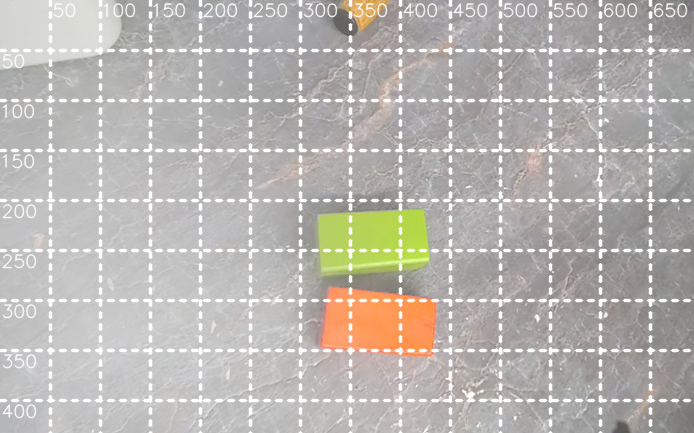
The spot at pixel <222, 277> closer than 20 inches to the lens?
yes
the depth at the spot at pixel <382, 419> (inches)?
10.8 inches
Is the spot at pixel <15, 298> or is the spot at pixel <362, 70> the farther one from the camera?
the spot at pixel <362, 70>
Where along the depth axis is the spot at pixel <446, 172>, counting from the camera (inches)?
12.5 inches
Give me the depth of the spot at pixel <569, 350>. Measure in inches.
11.6 inches
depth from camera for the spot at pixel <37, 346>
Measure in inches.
10.6 inches
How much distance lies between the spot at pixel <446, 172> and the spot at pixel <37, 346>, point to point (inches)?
9.1 inches
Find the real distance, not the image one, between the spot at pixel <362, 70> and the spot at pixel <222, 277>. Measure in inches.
5.9 inches
